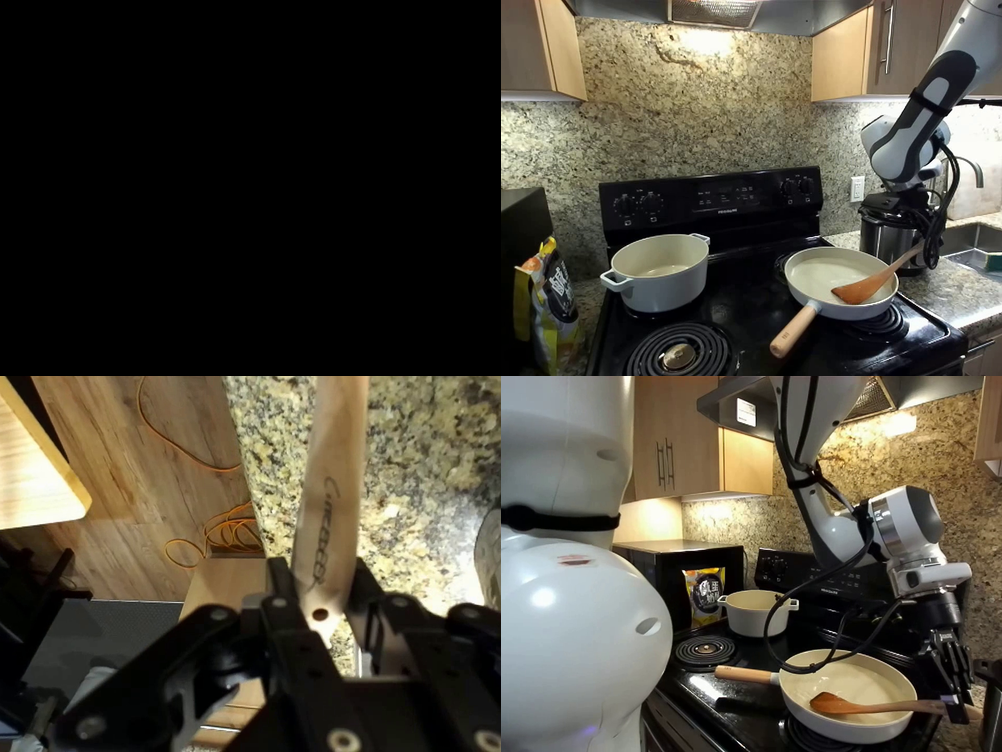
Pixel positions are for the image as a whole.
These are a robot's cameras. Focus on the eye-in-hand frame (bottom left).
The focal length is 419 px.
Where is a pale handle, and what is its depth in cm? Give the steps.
Position in the image: (334, 477)
Endpoints: (302, 488), (360, 495)
Apparent size = √((360 - 302)² + (495 - 488)²) = 58 px
Actual size ≈ 2.0 cm
Distance = focal length × actual size / apparent size = 419 × 2.0 / 58 = 14.4 cm
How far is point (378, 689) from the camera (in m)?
0.094
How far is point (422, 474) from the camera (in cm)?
36.1
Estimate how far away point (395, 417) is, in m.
0.326
